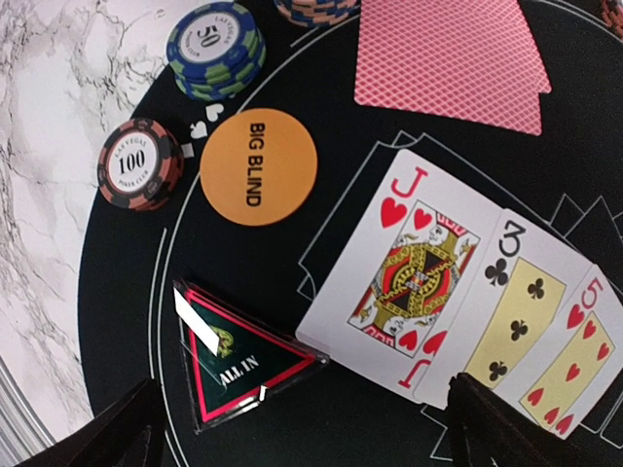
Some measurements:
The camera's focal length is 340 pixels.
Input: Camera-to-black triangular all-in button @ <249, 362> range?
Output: 12.7cm.
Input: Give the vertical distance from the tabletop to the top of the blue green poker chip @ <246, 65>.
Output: 1.9cm.
